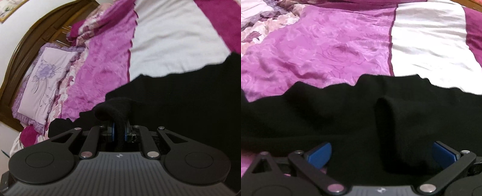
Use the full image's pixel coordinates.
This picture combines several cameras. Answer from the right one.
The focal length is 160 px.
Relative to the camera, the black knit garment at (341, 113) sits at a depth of 200 mm.
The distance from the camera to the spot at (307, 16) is 485 mm.
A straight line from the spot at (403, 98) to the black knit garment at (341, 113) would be 104 mm long.
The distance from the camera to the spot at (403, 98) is 244 mm.
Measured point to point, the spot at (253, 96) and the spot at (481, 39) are 751 mm apart.
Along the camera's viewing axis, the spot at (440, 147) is 111 mm out.
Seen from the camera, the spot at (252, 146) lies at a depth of 142 mm.
